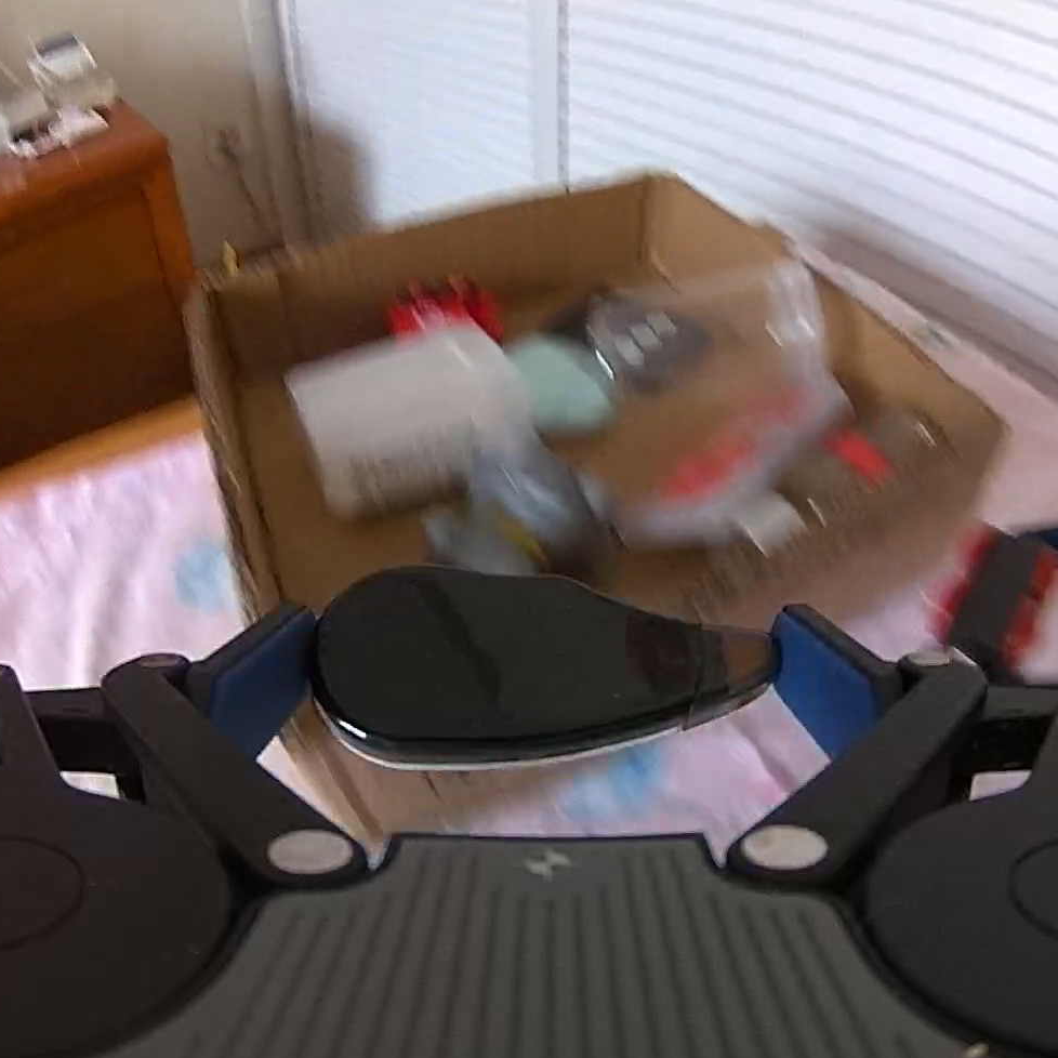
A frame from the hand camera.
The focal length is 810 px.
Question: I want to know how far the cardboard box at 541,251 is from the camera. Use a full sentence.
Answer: Along the camera's viewing axis, the cardboard box at 541,251 is 41.5 centimeters out.

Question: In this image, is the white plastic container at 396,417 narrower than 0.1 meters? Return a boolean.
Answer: true

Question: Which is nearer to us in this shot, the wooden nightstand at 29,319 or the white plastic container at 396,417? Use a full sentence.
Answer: Looking at the wooden nightstand at 29,319 and the white plastic container at 396,417, what sits nearer the lens is the white plastic container.

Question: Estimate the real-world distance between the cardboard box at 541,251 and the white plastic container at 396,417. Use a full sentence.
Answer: The real-world distance between the cardboard box at 541,251 and the white plastic container at 396,417 is approximately 16.4 centimeters.

